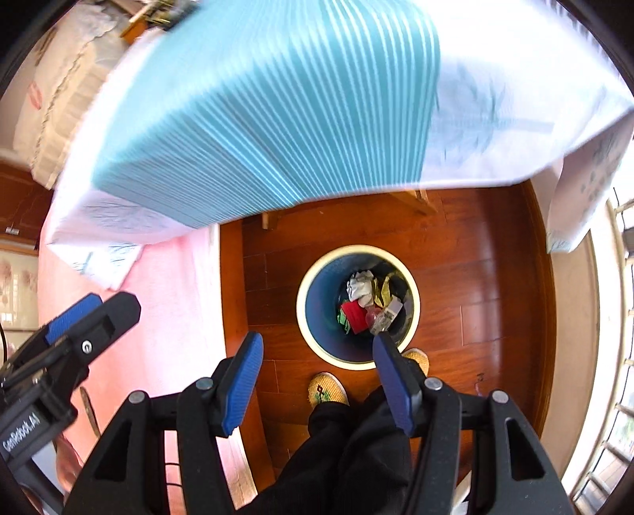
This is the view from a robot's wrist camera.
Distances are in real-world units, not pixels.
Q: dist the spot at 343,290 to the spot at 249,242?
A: 0.369 meters.
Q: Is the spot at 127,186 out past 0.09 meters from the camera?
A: Yes.
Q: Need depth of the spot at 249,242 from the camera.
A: 0.812 meters.
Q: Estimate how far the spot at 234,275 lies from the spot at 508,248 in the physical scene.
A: 0.797 meters.
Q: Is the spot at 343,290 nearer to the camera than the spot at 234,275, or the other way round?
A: The spot at 234,275.
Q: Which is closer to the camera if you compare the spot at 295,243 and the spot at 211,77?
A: The spot at 211,77.
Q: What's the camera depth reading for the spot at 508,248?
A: 0.567 meters.
